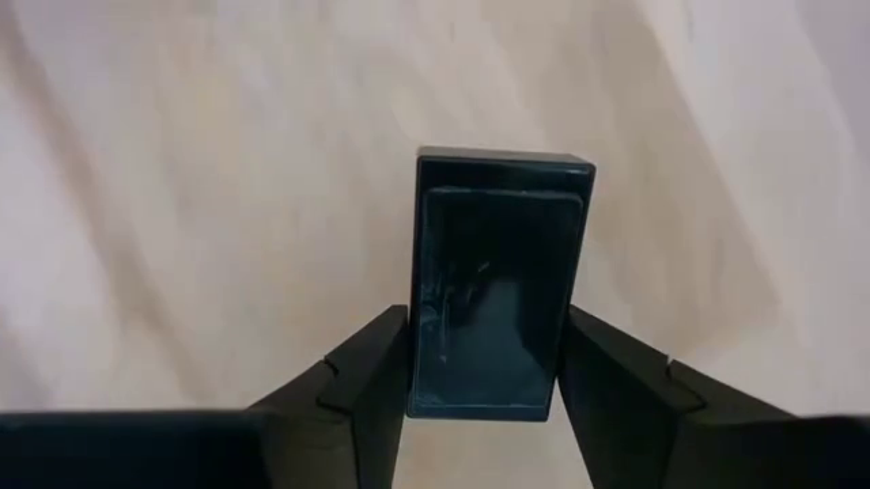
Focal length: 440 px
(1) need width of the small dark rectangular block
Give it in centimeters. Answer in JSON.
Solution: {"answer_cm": 3.3}
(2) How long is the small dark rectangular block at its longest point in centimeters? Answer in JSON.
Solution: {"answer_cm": 6.0}
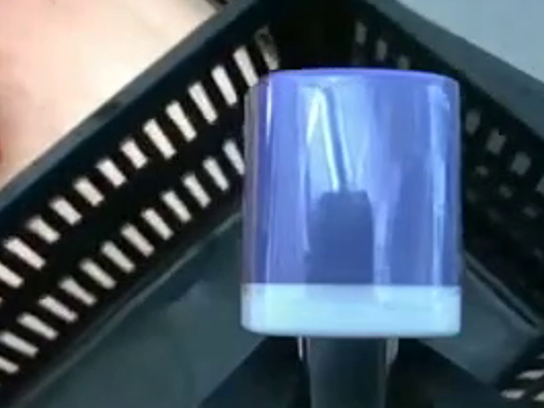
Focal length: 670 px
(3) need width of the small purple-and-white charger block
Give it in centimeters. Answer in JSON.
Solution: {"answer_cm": 2.8}
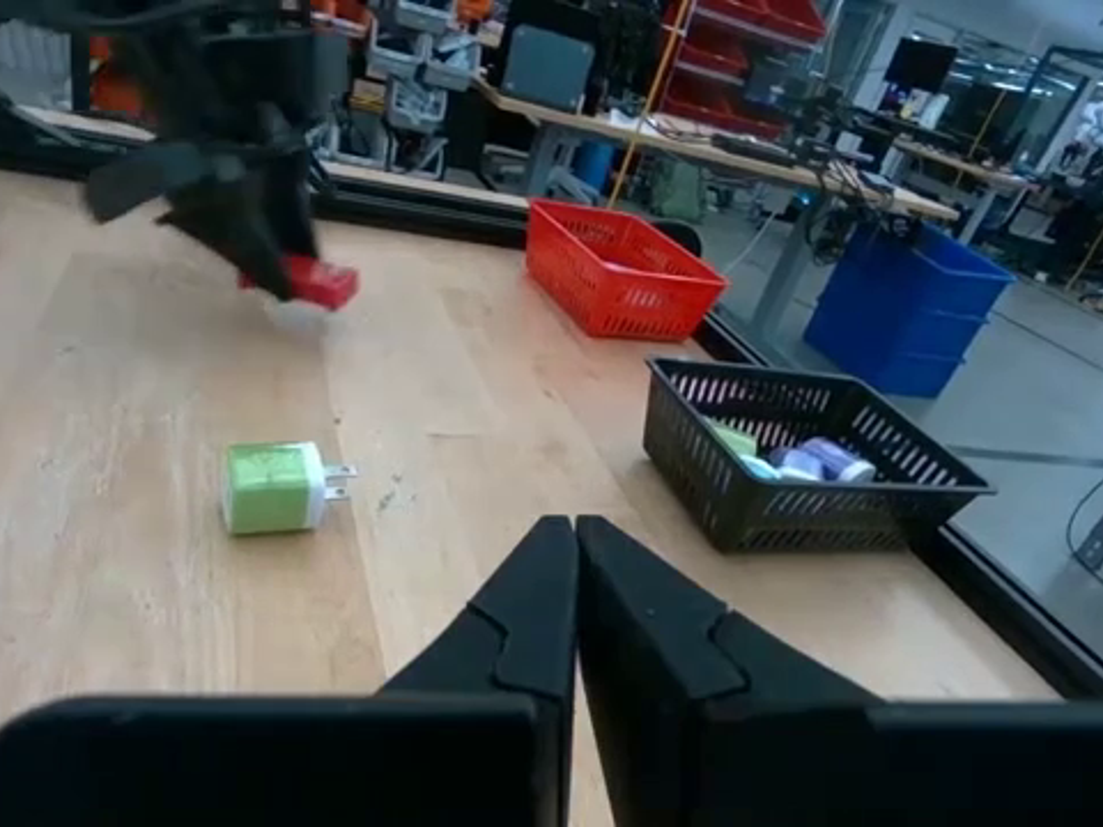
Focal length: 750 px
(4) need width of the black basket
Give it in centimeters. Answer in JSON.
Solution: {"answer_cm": 16.8}
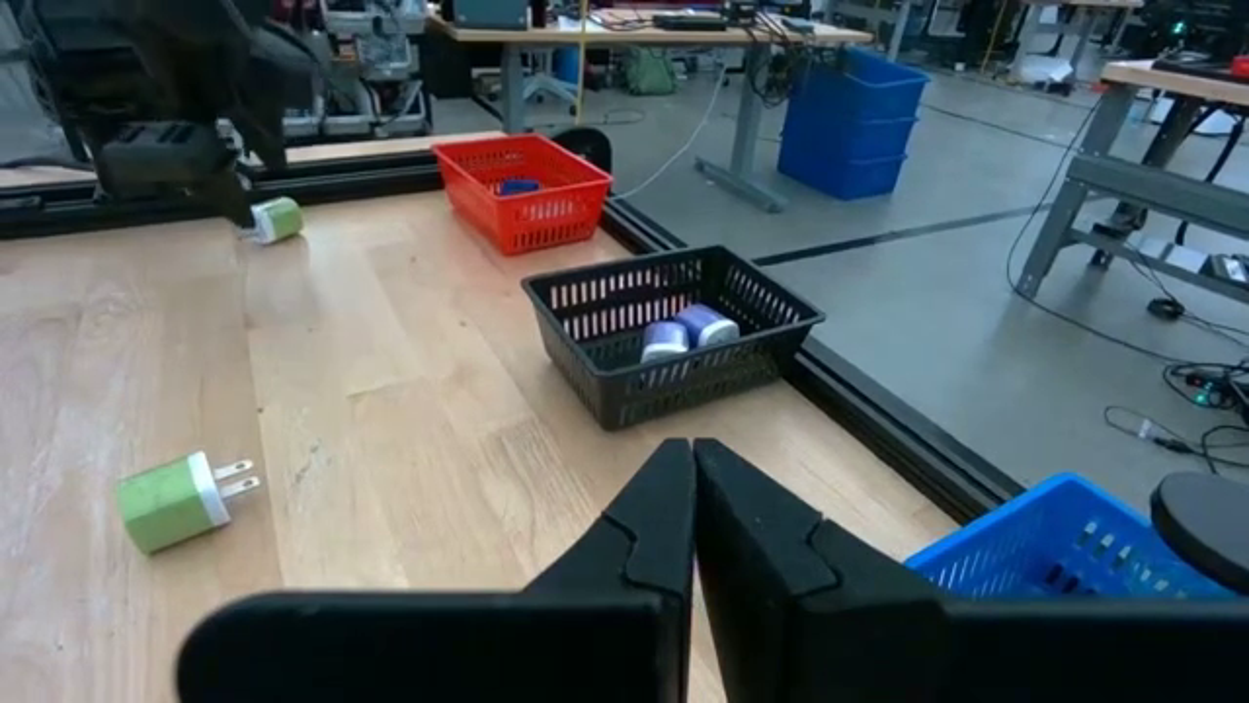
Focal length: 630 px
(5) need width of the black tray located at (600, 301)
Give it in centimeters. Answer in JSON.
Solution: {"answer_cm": 15.3}
